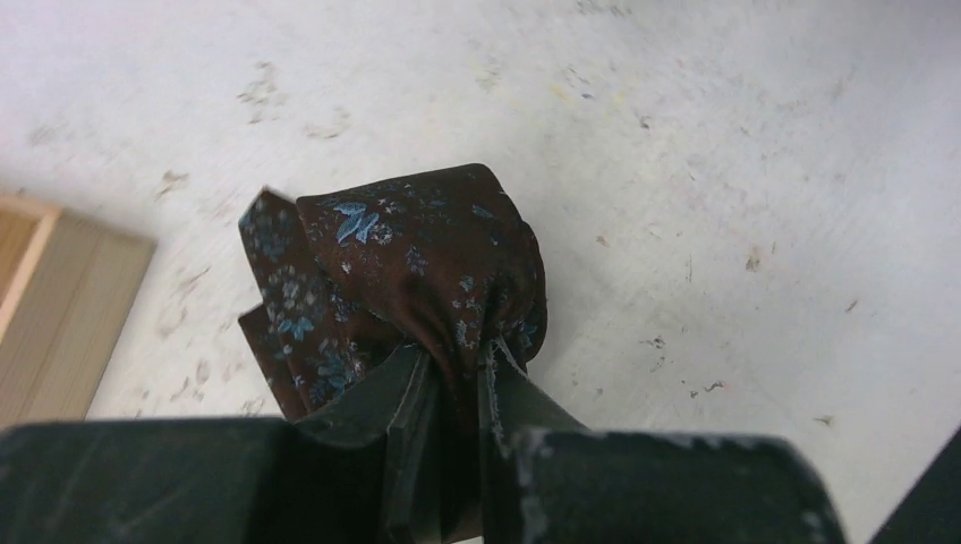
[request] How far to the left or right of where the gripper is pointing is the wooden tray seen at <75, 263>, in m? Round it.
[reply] 0.18 m left
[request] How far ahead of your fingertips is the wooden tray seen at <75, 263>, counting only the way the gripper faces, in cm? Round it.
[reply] ~6 cm
